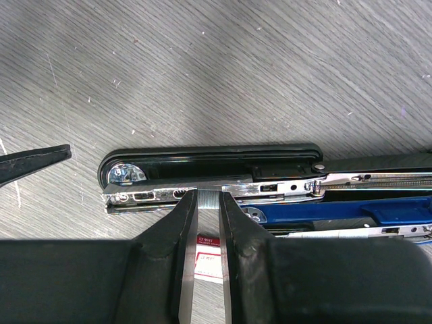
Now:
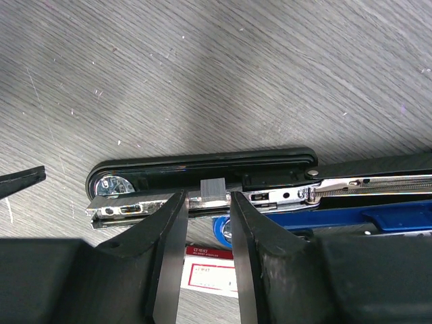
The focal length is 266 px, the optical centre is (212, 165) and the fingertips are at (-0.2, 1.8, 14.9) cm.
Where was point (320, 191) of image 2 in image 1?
[326, 184]
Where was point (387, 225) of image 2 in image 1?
[385, 218]
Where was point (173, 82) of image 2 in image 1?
[190, 76]
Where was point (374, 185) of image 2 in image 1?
[375, 180]
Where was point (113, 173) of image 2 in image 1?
[126, 161]
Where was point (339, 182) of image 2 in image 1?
[343, 177]
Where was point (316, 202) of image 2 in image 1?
[321, 194]
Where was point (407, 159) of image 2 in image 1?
[405, 158]
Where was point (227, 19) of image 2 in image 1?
[245, 18]
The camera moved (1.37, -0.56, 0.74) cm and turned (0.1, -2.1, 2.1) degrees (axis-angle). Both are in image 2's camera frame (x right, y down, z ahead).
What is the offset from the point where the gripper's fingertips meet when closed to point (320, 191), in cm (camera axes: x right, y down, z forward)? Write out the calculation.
In image 1: (326, 184)
Lens distortion: small
Without the rotation = (326, 184) rotated by (-0.1, 2.1, -2.1) degrees = (338, 180)
Shift in x = 338 - 320 = 18 px
Pixels from centre = 338 - 212 = 126 px
Depth = (focal length × move right - pixels from centre × move ahead) / shift = (266 × 1.37 - 126 × 0.74) / 18 = (364.42 - 93.24) / 18 = 271.18 / 18 = 15.1 cm
Right of the camera = (x - centre x) × depth / focal length = (320 - 212) × 15.1 / 266 = 6.1 cm
Down from the camera = (y - centre y) × depth / focal length = (191 - 165) × 15.1 / 266 = 1.5 cm
Offset = (right, down, depth) - fingertips = (6.1, 1.5, 15.1) - (-0.2, 1.8, 14.9) = (6.3, -0.3, 0.2) cm
Between the fingers? no
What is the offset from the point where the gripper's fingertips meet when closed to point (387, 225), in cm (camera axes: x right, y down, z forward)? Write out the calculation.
In image 1: (385, 218)
Lens distortion: small
Without the rotation = (385, 218) rotated by (-0.1, 2.1, -2.1) degrees = (401, 213)
Shift in x = 401 - 387 = 14 px
Pixels from centre = 401 - 212 = 189 px
Depth = (focal length × move right - pixels from centre × move ahead) / shift = (266 × 1.37 - 189 × 0.74) / 14 = (364.42 - 139.86) / 14 = 224.56 / 14 = 16.0 cm
Right of the camera ≈ 10.7 cm
Down from the camera ≈ 3.7 cm
Offset = (right, down, depth) - fingertips = (10.7, 3.7, 16.0) - (-0.2, 1.8, 14.9) = (10.9, 1.9, 1.1) cm
Between the fingers? no
